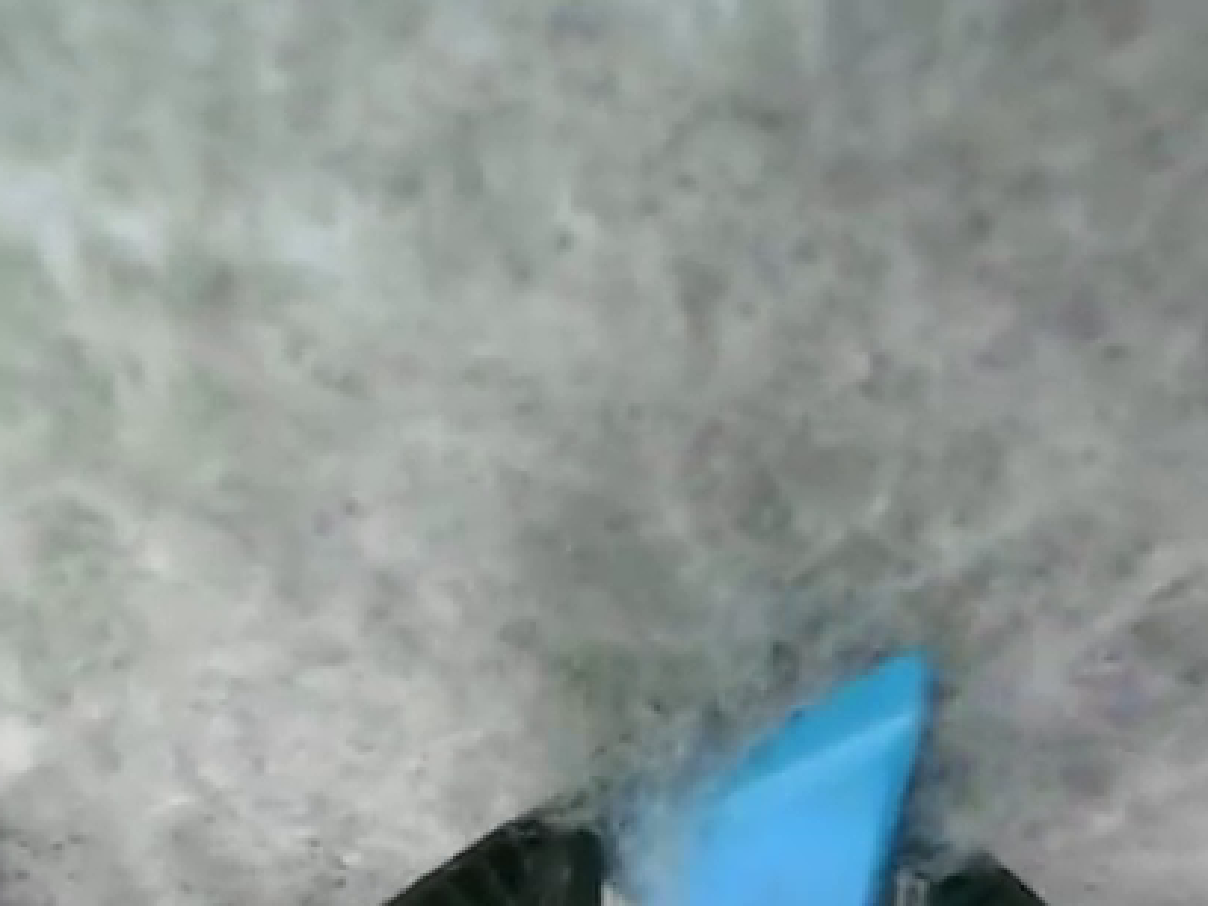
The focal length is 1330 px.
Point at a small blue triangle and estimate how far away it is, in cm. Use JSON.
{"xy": [783, 845], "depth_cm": 11.2}
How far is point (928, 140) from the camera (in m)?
0.081
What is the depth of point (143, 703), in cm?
11.4
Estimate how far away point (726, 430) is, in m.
0.094
